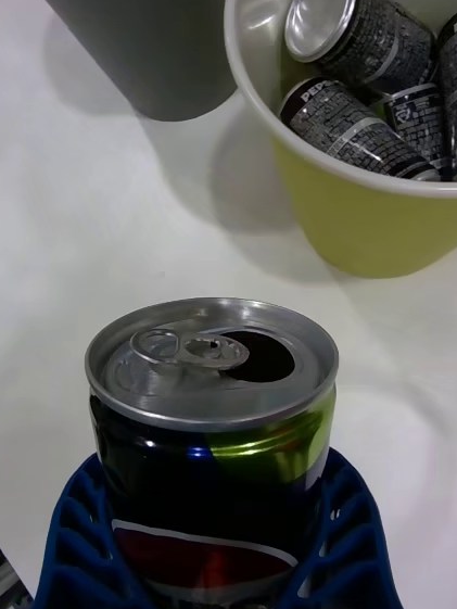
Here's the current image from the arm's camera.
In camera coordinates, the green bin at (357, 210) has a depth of 0.23 m.
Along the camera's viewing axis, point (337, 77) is 0.27 m out.
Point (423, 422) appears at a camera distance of 0.36 m.
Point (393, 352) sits 0.38 m from the camera.
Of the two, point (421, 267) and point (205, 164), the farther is point (205, 164).
